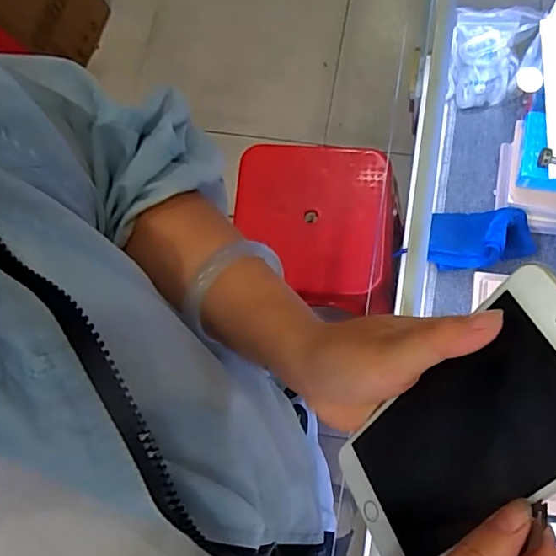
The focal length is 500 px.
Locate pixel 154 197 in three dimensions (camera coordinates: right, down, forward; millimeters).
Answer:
(-66, -44, 318)

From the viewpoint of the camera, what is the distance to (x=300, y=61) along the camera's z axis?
1580 mm

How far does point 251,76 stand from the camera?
1.601 metres

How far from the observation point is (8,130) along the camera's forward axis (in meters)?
0.258

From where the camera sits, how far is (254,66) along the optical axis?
1.609 meters

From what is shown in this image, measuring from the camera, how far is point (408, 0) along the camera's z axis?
1491 millimetres

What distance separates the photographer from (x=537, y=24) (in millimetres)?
674

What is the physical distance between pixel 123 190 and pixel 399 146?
1199 mm

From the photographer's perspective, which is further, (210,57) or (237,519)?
(210,57)

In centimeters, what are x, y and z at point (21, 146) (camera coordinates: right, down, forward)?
(-11.0, -5.7, 26.1)

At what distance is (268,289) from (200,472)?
0.102m

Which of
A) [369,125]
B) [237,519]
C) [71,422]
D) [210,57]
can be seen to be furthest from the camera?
[210,57]

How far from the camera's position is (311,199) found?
0.955 meters

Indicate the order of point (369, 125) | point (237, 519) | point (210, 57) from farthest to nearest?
1. point (210, 57)
2. point (369, 125)
3. point (237, 519)

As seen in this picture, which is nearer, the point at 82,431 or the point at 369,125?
the point at 82,431

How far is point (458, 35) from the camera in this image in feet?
2.303

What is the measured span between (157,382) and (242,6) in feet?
5.542

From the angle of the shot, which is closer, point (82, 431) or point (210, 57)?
point (82, 431)

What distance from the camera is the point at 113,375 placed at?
0.178 m

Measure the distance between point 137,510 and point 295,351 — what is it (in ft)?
0.307

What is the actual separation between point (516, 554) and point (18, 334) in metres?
0.183

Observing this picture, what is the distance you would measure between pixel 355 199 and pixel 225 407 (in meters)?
0.755

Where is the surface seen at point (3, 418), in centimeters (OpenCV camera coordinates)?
(-7.9, 4.4, 16.9)
